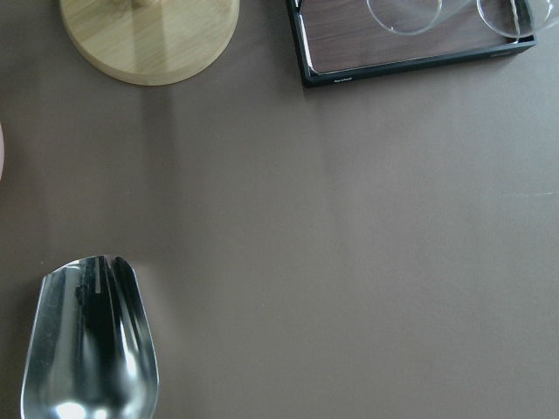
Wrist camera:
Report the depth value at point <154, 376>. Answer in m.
Approximately 0.303 m.
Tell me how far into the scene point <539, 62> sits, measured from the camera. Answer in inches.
Approximately 14.5 in.
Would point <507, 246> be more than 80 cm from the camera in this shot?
no
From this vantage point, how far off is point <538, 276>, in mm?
355 mm.
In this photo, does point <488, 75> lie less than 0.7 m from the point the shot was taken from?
yes
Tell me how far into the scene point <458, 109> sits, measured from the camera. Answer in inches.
Its depth is about 14.2 in.
